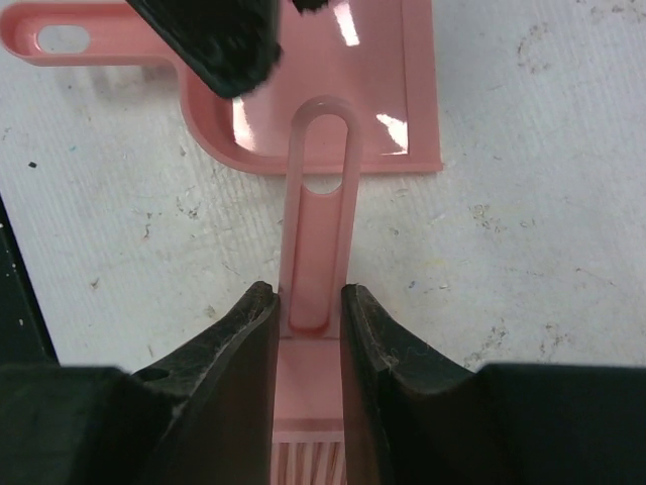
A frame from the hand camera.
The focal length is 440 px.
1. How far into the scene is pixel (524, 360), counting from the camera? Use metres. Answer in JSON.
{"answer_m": 0.229}
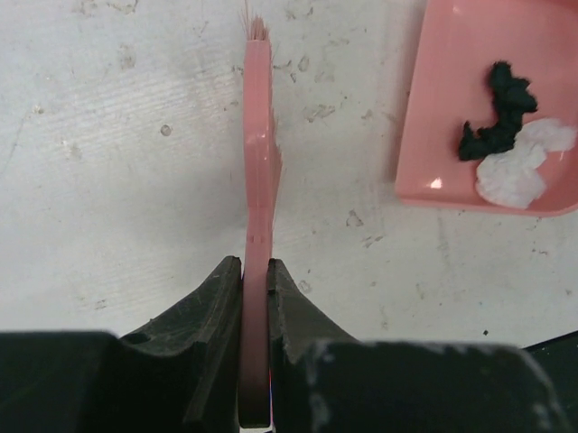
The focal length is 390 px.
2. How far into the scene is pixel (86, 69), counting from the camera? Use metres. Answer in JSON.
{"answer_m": 0.234}
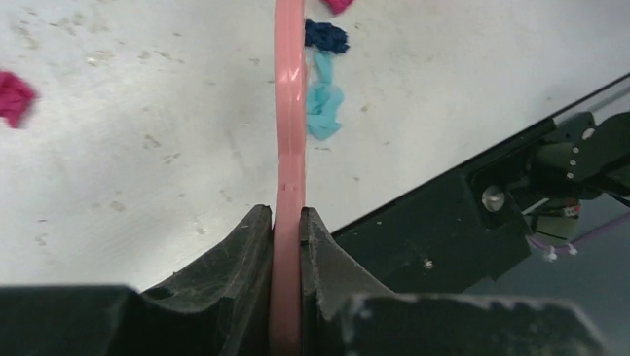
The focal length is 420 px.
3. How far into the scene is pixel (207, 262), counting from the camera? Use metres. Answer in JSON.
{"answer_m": 0.093}
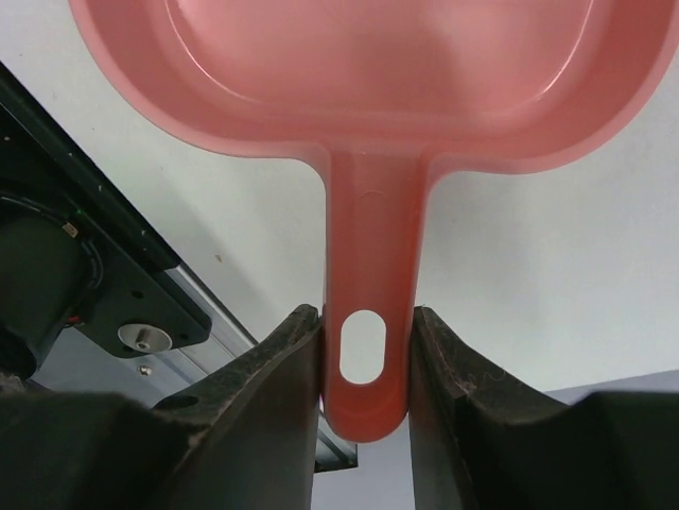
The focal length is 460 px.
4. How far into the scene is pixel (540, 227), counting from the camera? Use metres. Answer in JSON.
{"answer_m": 0.208}
